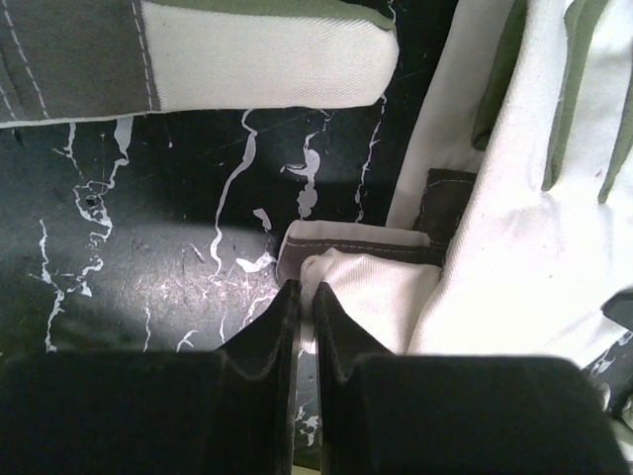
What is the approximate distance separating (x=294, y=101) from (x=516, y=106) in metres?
0.071

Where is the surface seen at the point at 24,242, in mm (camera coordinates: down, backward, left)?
(1, -133, 99)

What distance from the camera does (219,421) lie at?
1.40 inches

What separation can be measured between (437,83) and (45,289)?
171 mm

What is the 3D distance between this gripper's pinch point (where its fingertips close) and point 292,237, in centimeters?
2.5

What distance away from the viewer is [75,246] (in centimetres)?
14.0

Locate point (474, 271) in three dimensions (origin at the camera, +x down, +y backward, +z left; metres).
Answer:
(0.011, -0.137, -0.059)

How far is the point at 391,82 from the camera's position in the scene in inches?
5.92

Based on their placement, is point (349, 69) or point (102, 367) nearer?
point (102, 367)

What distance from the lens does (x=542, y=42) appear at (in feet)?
0.374

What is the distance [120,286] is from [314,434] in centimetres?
15.2

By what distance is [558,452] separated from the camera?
29 millimetres

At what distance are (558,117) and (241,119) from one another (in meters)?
0.107

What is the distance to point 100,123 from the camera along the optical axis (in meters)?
0.125

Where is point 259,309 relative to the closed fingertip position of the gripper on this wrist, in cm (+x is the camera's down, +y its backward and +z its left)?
(1.3, -3.0, 2.2)

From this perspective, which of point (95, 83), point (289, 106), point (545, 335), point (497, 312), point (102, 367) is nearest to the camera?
point (102, 367)

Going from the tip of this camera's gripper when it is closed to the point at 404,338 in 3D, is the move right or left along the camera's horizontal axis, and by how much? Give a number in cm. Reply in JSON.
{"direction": "right", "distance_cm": 4.1}

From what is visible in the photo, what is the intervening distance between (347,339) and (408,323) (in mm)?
78

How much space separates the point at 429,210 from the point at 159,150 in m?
0.117

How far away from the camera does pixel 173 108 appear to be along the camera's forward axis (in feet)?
0.410

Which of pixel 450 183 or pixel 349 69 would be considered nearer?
pixel 349 69

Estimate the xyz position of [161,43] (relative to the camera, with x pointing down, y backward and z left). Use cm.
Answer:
(-5.8, -11.3, 4.3)

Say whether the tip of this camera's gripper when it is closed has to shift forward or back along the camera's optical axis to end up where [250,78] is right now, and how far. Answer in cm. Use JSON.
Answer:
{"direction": "back", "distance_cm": 2.4}

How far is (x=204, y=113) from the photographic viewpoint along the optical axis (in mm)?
133

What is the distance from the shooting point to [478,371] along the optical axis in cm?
3.3

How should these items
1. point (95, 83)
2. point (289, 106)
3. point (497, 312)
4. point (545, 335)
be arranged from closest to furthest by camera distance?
point (95, 83)
point (289, 106)
point (497, 312)
point (545, 335)

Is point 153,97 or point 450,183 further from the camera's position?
point 450,183
